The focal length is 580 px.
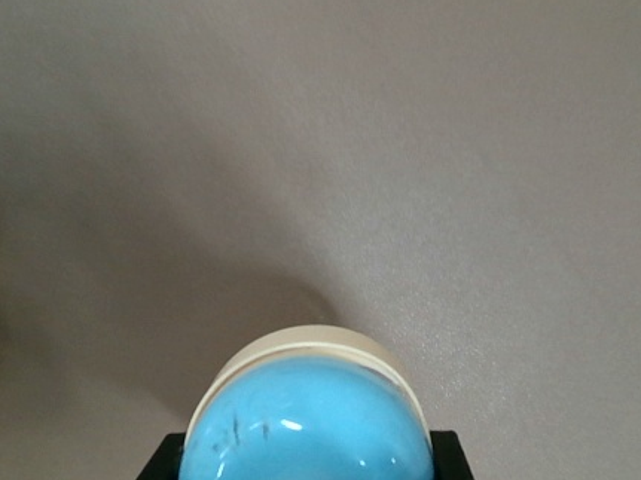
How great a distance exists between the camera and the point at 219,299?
0.197m

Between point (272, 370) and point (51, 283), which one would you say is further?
point (51, 283)

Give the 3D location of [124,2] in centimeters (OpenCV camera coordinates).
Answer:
(-6.3, -7.6, 18.7)

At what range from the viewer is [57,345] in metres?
0.193

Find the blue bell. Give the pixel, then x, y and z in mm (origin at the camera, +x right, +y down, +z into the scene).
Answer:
(307,462), at (-3, 44, 113)

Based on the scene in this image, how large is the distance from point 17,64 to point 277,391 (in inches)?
5.46

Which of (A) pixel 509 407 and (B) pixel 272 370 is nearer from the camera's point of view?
(B) pixel 272 370

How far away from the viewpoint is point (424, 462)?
0.123 meters

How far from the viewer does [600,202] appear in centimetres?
20.8

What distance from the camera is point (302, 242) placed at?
0.651 ft

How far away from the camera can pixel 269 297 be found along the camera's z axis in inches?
7.82

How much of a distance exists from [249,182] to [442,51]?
80mm

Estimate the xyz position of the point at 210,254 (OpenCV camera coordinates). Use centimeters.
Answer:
(-3.7, 0.5, 19.6)

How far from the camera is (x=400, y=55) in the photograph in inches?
7.74

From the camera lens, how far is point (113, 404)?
7.72 inches

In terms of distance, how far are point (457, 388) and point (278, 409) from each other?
0.110 metres

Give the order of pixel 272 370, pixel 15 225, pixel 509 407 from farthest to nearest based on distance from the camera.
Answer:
pixel 509 407
pixel 15 225
pixel 272 370
